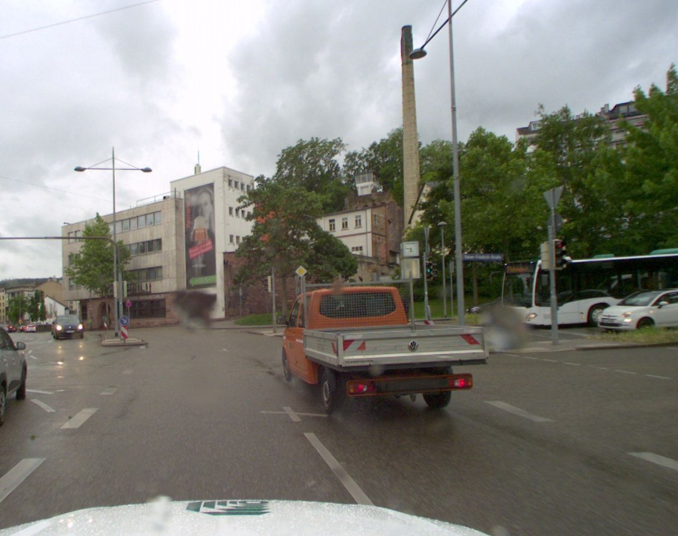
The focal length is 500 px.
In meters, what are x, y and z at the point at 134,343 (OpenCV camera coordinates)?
(-9.59, 3.42, 21.77)

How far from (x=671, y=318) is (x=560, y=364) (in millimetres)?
10489

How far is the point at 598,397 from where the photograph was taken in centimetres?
883

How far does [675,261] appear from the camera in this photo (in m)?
24.3

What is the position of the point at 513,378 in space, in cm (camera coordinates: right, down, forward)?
(326, 218, 1086)

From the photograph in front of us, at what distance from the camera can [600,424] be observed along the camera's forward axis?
22.8 ft

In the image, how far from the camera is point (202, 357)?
51.5 feet

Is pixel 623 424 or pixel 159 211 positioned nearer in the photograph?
pixel 623 424

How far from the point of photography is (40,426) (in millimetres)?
6017

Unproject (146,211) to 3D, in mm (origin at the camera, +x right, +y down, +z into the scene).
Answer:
(-23924, -7015, 58844)

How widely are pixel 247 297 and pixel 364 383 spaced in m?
47.6

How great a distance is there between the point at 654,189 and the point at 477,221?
10.4 metres

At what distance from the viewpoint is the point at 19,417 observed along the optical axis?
6.36 metres

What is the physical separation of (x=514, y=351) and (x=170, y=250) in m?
48.0

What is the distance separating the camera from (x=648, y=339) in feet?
55.7

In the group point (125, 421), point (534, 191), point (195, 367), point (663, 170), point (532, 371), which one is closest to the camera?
point (125, 421)

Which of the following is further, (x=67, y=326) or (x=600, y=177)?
(x=67, y=326)

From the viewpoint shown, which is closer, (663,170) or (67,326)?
(663,170)

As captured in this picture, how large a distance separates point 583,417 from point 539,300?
53.4 feet

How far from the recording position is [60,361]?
1513 centimetres

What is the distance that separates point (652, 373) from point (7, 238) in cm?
2617

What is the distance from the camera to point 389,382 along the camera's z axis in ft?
21.3

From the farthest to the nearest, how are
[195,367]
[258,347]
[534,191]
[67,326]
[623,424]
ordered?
[67,326] > [534,191] > [258,347] > [195,367] > [623,424]
